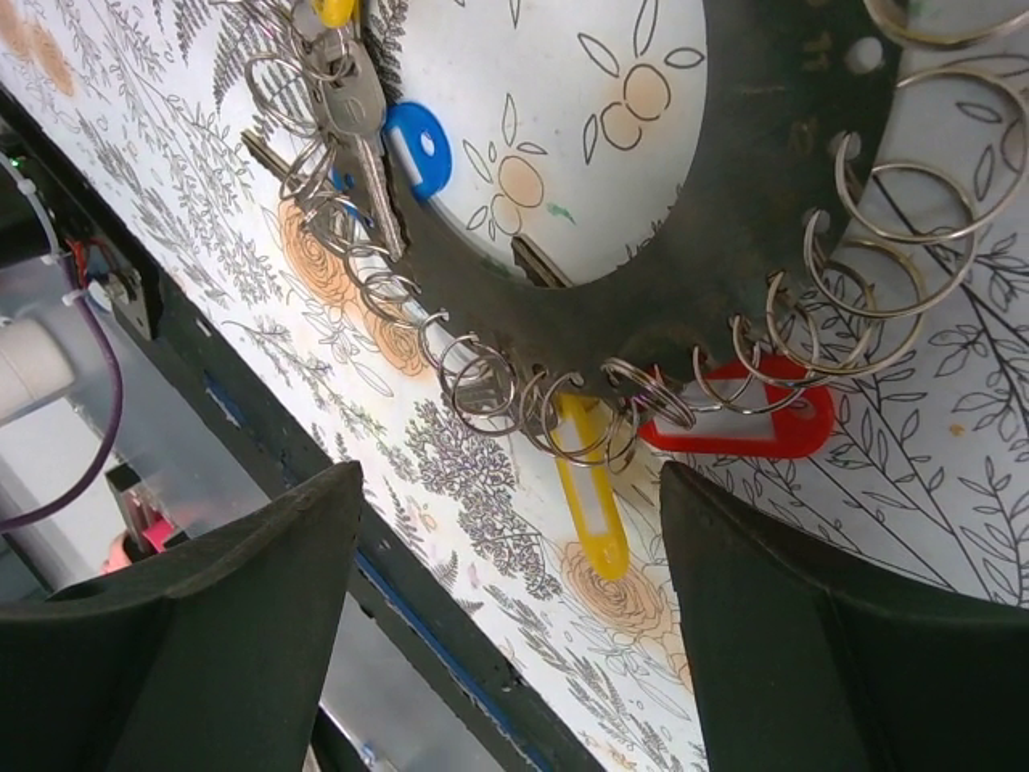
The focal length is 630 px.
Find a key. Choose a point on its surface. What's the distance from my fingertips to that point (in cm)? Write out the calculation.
Where the fingertips would meet: pixel (509, 474), depth ≈ 14.9 cm
Key: pixel (356, 100), depth ≈ 15.2 cm
Ahead = object depth - fingertip depth = 15.2 - 14.9 = 0.3 cm
Right of the fingertips ≈ -3.7 cm
Down from the fingertips ≈ -9.0 cm
Total distance = sqrt(ahead^2 + right^2 + down^2) = sqrt(0.3^2 + (-3.7)^2 + (-9.0)^2) = 9.7 cm
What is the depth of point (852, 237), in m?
0.10
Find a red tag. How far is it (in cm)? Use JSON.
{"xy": [801, 427], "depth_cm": 12.1}
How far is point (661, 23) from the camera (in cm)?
10.4
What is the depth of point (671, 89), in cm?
10.8
